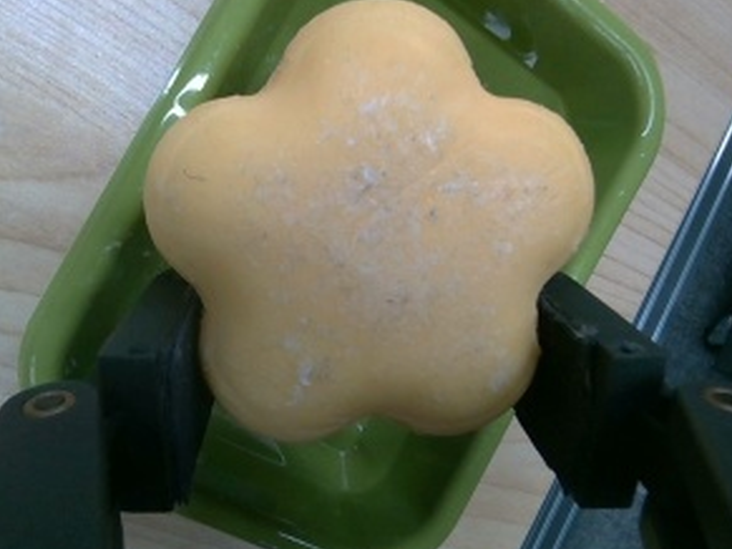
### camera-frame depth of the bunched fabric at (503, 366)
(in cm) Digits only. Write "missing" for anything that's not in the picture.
missing

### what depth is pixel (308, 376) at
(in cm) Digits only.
7.1

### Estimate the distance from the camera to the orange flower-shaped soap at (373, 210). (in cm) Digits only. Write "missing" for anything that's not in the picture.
6.8

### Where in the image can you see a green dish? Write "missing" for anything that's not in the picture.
(599, 84)

